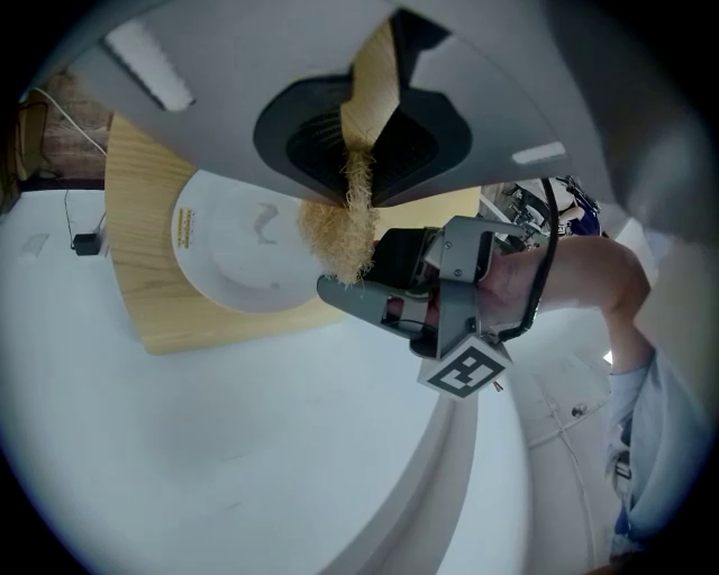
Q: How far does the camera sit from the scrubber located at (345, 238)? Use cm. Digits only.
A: 10.9
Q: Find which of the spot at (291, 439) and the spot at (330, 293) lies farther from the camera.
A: spot at (291, 439)
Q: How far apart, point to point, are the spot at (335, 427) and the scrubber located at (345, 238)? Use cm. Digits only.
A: 48.0
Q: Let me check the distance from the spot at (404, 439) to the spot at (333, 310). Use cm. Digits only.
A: 52.6
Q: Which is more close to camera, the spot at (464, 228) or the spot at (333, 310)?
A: spot at (464, 228)
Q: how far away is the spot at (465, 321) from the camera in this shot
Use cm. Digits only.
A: 11.7
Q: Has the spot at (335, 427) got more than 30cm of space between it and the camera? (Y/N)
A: Y
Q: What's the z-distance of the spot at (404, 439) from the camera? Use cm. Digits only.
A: 47.5
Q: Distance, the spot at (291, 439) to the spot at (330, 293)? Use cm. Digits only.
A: 37.6
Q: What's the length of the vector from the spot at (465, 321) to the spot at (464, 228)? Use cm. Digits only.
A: 7.2
